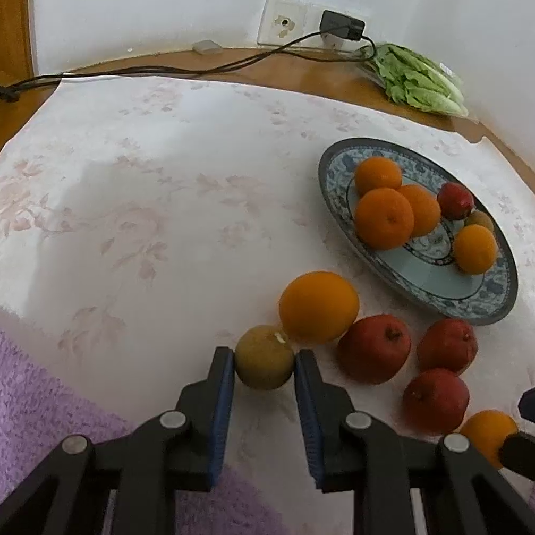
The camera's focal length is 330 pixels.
Which of the charger and the purple fluffy towel is the camera farther from? charger
The brownish-green kiwi: how wide? (in mm) 22
Which is farther away in this picture, the brownish-green kiwi or the pale floral cloth? pale floral cloth
